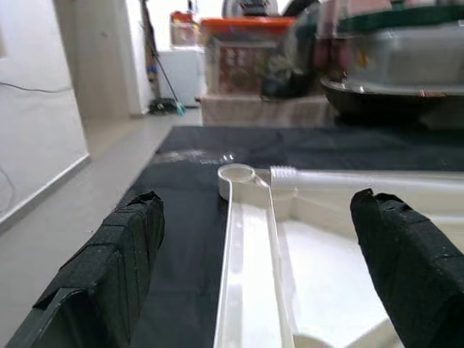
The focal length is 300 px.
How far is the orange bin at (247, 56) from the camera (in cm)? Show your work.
Actual span ≈ 25.6 cm
Endpoints: (247, 17), (247, 93)
Span in pixels = 93 - 17 = 76 px
Distance from the camera = focal length × actual span / span in pixels = 300 × 25.6 / 76 = 101.1 cm
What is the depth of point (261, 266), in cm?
25.7
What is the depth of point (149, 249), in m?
0.092
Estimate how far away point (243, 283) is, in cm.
23.9
